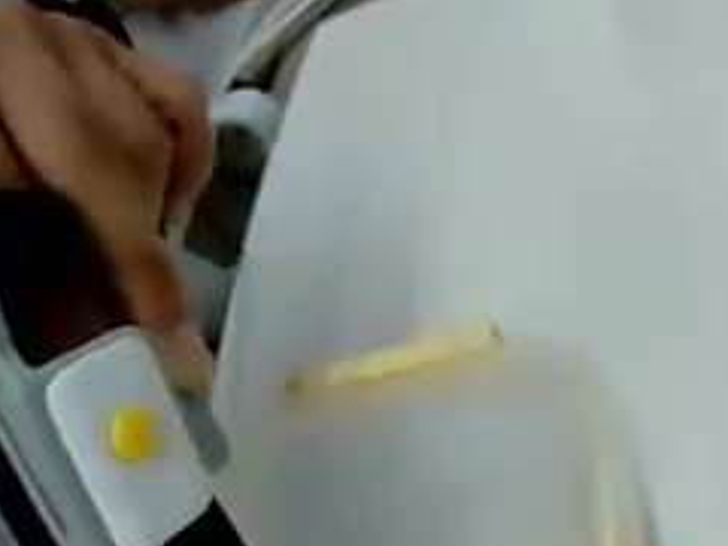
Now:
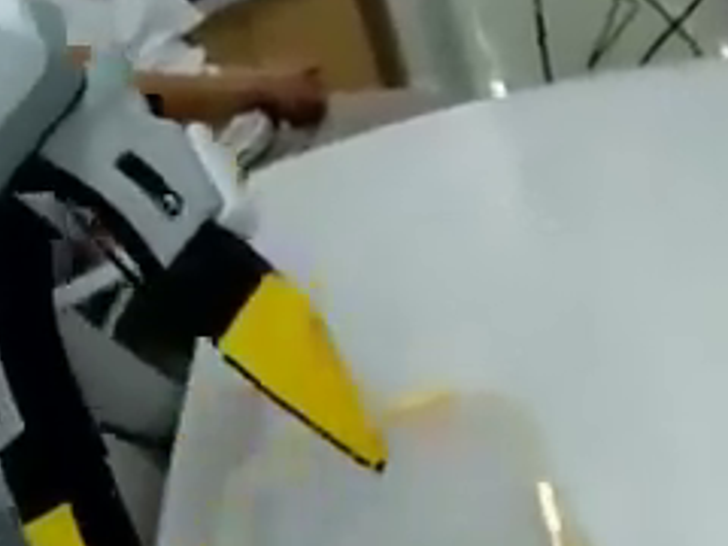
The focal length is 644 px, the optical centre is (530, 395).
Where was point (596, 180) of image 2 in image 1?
[705, 46]
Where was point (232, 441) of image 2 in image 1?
[275, 360]
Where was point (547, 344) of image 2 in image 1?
[636, 259]
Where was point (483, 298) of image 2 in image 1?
[564, 193]
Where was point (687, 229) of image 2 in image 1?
out of view
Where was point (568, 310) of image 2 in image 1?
[665, 216]
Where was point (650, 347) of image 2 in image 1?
out of view
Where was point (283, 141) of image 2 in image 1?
out of view
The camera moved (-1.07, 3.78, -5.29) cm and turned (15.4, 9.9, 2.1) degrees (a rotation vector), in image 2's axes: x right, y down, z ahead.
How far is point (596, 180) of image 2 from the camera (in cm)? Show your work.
Same point in image 1: (705, 46)
Lens distortion: too large to triangulate
Estimated depth ≈ 38.1 cm
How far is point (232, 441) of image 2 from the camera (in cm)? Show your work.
Same point in image 1: (275, 360)
Lens distortion: too large to triangulate
Estimated depth ≈ 30.3 cm
